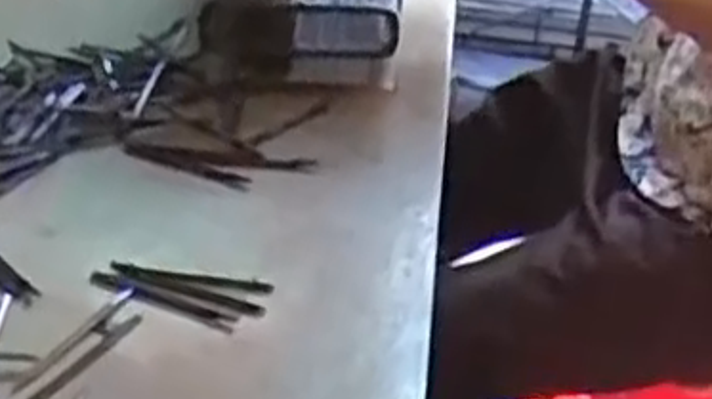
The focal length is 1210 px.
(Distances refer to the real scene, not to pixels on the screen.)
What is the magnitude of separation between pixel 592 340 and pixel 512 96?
10.79 inches

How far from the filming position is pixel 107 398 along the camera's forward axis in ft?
2.080

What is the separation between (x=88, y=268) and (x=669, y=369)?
0.438m

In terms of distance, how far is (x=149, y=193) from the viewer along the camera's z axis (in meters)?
0.815

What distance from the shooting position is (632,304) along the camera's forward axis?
89.4 centimetres

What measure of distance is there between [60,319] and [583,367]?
0.396 m

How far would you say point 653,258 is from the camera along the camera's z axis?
885mm

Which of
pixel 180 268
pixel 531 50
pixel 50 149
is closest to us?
pixel 180 268

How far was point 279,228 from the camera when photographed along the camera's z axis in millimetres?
801

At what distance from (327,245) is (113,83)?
0.271 meters

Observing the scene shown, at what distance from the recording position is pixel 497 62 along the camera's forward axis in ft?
8.136

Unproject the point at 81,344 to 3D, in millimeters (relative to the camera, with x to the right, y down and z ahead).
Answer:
(-152, 80, 682)

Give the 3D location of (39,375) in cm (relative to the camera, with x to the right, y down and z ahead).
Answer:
(-16.8, 9.3, 65.6)

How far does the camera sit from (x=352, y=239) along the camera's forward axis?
79.8cm

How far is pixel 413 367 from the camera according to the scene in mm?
692

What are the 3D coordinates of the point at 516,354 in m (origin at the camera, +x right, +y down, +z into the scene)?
(0.119, 0.114, 0.903)

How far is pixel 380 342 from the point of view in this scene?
0.707 meters

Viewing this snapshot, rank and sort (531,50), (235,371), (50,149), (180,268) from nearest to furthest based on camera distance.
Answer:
(235,371) < (180,268) < (50,149) < (531,50)

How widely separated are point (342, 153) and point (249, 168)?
77 millimetres

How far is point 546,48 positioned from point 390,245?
177.1cm

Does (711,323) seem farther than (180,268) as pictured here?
Yes

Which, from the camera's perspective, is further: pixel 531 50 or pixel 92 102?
pixel 531 50

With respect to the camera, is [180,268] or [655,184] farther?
[655,184]
